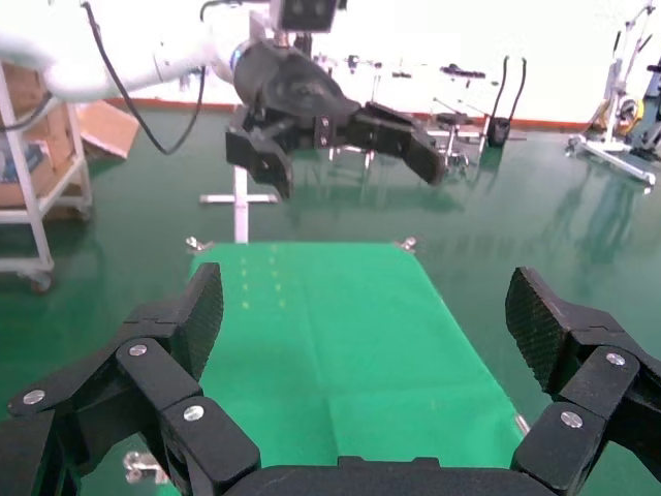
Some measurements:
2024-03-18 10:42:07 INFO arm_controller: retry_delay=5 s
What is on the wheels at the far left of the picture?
A white metal rack holding cardboard boxes
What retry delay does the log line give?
5 s
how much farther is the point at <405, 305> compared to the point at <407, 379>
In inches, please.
8.8 in.
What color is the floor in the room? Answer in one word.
Green
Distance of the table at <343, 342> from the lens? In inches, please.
40.2 in.
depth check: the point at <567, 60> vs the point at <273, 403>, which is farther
The point at <567, 60>.
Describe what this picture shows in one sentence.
A black gripper's open jaws frame a table covered with a bright cloth, while a white robot arm with another black gripper reaches in from the upper left of a large room.
